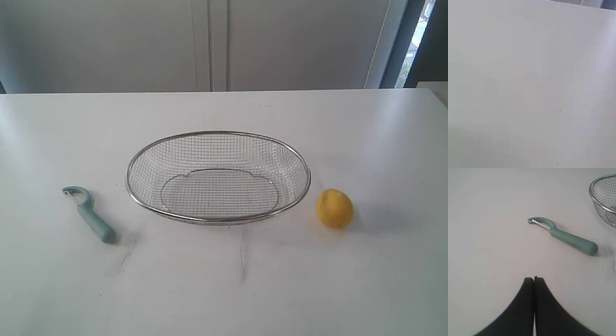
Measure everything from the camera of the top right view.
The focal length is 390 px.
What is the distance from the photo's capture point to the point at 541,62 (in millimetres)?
532

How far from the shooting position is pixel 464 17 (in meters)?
0.606

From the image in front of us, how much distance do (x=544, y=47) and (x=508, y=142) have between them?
0.225 meters

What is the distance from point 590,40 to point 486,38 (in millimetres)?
170

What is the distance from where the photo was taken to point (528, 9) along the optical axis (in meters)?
0.683

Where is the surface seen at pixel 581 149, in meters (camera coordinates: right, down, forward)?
(0.050, 0.066, 0.397)

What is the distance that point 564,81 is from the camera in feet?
1.651

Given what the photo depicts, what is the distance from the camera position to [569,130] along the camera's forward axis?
16.54 inches

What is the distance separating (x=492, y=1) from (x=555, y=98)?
0.281m

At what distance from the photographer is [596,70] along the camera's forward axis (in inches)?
21.46

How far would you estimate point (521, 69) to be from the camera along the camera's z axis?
1.665ft

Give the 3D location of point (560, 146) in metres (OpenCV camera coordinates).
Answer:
(0.028, 0.064, 0.393)

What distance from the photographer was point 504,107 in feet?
1.410

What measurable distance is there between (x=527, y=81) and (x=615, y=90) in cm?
11.6

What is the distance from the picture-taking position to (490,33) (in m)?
0.575

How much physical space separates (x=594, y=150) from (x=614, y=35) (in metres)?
0.309

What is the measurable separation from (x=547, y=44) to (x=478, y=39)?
103mm

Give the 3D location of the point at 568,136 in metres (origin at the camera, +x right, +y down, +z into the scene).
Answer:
(0.038, 0.055, 0.409)
